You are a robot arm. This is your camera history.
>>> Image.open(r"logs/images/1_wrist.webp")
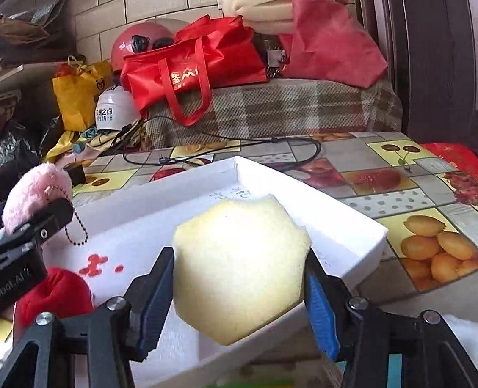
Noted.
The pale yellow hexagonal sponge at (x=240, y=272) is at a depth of 111 mm.
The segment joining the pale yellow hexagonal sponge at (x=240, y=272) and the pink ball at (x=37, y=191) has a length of 137 mm.
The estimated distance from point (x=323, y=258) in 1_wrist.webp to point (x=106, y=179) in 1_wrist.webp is 455 mm.
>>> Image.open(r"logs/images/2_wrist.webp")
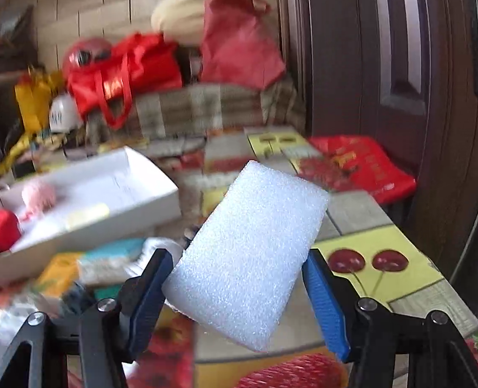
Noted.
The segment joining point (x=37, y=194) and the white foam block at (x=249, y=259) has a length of 417 mm.
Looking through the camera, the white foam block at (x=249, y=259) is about 107 mm away.
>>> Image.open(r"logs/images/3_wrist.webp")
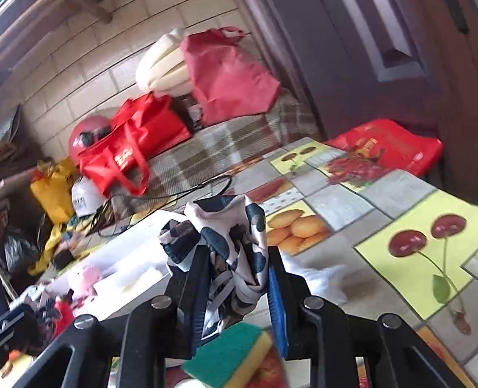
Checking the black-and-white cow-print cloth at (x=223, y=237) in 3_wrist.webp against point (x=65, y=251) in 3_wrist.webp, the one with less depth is the black-and-white cow-print cloth at (x=223, y=237) in 3_wrist.webp.
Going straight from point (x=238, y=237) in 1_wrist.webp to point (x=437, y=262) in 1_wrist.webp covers 216 mm.
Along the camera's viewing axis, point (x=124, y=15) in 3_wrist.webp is 940 mm out.
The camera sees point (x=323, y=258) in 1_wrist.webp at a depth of 232 mm.
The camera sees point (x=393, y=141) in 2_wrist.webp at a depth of 625 mm.
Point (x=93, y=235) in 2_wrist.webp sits 265 mm from the camera.
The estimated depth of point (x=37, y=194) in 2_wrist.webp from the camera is 344 mm.
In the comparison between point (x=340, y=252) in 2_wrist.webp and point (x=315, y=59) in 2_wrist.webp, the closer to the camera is point (x=340, y=252) in 2_wrist.webp.
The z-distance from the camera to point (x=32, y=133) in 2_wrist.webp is 853 mm.
